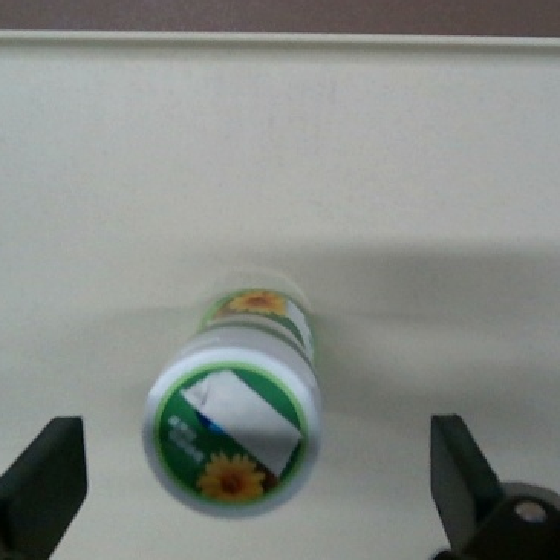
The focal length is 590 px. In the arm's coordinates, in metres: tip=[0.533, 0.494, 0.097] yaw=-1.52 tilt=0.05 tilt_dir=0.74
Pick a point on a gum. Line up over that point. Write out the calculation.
Gum: pixel (233, 418)
Going straight down, the gripper lands at: (266, 396)
Error right in the image ≈ -0.010 m
Error up in the image ≈ -0.006 m
Image right, in the arm's axes = (cos(yaw), sin(yaw)) = (cos(-1.52), sin(-1.52)) = (0.051, -0.999)
Image up, in the arm's axes = (-sin(yaw), cos(yaw)) = (0.999, 0.051)
Move = error right * image right + error up * image up = -0.010 * (0.051, -0.999) + (-0.006) * (0.999, 0.051) = (-0.007, 0.010) m
Target = tip + move = (0.533, 0.494) + (-0.007, 0.010) = (0.526, 0.504) m
Distance to move = sqrt((-0.007)^2 + 0.010^2) = 0.012 m
Already lined up (within 0.02 m)? 0.012 < 0.02, so yes
